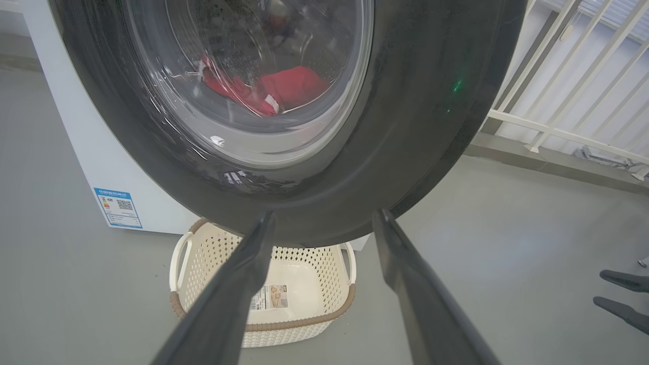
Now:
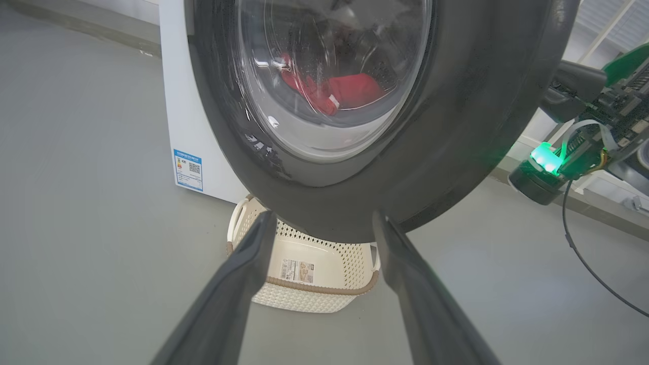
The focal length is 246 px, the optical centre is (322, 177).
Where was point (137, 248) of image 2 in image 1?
[70, 315]
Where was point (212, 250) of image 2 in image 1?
[163, 296]
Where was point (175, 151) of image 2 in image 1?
[97, 190]
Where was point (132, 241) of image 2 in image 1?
[62, 307]
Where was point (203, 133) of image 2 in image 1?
[123, 162]
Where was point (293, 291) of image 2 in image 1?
[263, 332]
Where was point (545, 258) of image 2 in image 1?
[515, 222]
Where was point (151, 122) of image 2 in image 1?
[71, 155]
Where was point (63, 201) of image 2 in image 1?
out of view
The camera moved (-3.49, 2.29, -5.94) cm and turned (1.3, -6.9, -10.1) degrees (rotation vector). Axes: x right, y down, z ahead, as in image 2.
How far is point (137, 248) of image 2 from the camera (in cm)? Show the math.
Match in image 1: (70, 315)
Lens distortion: too large to triangulate
Estimated depth ≈ 50.5 cm
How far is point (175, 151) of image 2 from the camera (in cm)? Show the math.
Match in image 1: (97, 190)
Lens distortion: too large to triangulate
Estimated depth ≈ 56.4 cm
